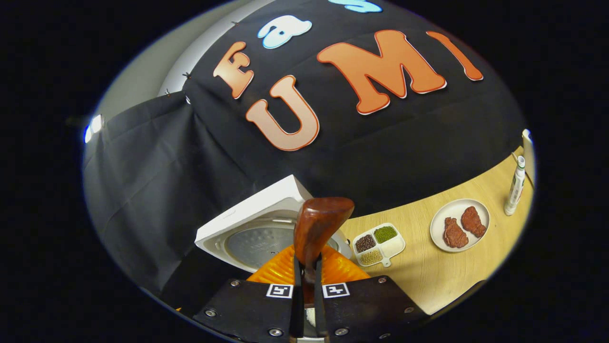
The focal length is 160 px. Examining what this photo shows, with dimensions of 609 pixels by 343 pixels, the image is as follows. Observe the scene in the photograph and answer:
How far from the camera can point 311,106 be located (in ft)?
1.595

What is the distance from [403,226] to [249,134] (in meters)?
0.753

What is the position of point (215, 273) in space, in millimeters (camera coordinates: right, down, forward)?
(-522, 651, 581)

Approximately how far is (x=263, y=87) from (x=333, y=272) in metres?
0.649

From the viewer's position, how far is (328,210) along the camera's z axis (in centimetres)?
7.7

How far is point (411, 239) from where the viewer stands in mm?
338

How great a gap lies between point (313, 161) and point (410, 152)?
38.1 centimetres

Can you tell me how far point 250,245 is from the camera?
0.189 metres

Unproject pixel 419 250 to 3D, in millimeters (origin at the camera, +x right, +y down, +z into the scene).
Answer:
(318, 242, 286)

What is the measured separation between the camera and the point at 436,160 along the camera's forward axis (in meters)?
0.404

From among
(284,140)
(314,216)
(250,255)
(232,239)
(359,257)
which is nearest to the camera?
(314,216)

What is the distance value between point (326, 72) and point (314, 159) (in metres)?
0.380

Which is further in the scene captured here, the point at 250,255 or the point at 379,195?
the point at 379,195

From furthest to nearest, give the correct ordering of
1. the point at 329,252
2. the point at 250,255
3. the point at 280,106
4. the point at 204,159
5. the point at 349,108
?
the point at 204,159 > the point at 280,106 > the point at 349,108 > the point at 250,255 > the point at 329,252

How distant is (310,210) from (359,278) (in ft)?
0.212

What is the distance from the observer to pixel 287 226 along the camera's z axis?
0.549 feet

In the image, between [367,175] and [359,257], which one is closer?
[359,257]

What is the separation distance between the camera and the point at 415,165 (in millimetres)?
455

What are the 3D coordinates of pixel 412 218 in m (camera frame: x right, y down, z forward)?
(0.365, 0.171, 0.408)

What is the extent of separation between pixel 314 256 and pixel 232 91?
0.760m

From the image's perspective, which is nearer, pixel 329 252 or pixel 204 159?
pixel 329 252

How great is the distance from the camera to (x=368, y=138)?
0.479m

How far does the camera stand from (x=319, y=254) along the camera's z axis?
0.107 metres
